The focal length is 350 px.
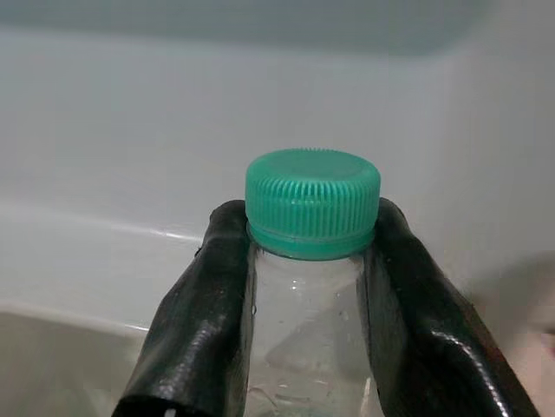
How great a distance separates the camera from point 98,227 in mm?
190

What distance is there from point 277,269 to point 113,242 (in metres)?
0.136

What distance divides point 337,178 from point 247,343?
37mm

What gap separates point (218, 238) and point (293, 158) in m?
0.028

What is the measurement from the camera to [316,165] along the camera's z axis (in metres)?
0.080

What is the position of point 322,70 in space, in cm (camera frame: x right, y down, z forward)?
(1.5, -4.8, 12.4)

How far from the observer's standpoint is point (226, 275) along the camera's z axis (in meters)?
0.064

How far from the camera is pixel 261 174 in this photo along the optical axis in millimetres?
74

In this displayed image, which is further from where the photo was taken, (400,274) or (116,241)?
(116,241)

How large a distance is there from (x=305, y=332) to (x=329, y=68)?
0.288ft

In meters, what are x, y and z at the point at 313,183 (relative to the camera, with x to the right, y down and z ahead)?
(0.007, -0.004, 0.069)

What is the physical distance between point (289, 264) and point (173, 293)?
0.081 feet

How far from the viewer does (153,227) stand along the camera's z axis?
7.17 inches

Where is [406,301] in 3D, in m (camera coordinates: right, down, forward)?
(0.023, 0.017, 0.062)

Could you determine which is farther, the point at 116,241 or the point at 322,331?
the point at 116,241

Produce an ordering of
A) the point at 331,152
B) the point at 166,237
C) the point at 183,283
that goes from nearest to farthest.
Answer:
1. the point at 183,283
2. the point at 331,152
3. the point at 166,237

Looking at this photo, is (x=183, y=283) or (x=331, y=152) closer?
(x=183, y=283)

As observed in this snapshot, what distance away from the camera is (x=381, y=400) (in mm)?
78

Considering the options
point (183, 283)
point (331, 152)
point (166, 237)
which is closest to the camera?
point (183, 283)

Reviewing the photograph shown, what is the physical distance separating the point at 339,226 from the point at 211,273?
0.027 meters

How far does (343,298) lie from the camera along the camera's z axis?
82 millimetres

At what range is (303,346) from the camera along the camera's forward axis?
91 millimetres

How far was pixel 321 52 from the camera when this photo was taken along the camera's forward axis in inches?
4.76
